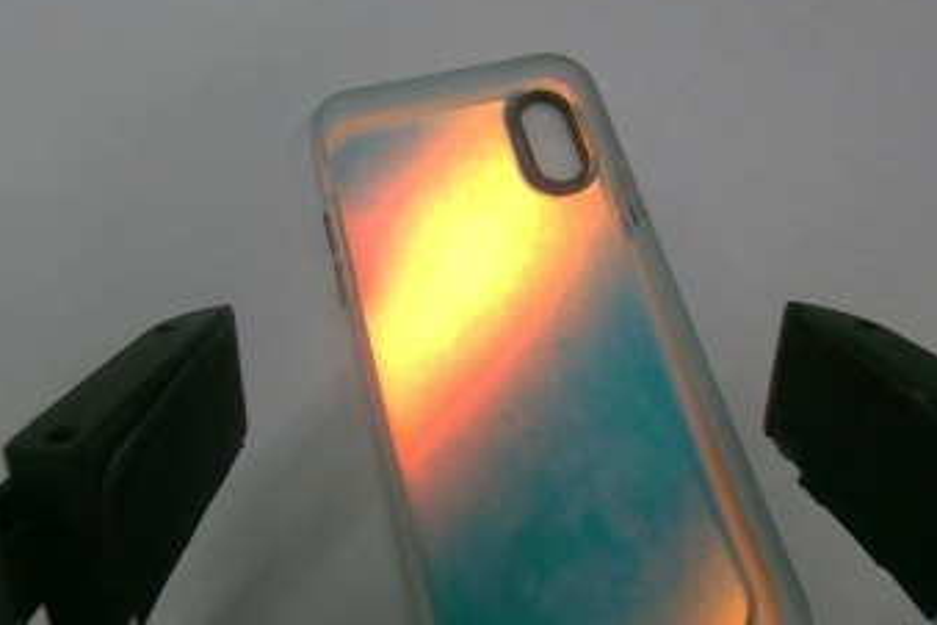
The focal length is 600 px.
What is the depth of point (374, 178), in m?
0.149
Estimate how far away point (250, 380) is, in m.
0.130
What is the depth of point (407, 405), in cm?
13.0
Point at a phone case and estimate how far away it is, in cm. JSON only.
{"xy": [581, 510], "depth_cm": 12.5}
